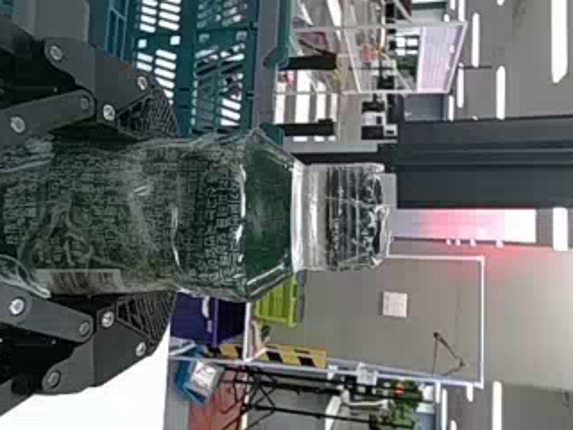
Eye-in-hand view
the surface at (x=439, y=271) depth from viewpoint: 1.99 meters
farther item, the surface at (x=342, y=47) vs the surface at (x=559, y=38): The surface at (x=559, y=38)
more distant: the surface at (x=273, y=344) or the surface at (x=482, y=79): The surface at (x=482, y=79)
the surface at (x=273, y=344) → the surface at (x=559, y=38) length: 3.94 meters
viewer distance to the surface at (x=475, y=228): 1.97 meters
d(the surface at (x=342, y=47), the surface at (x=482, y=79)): 4.91 meters
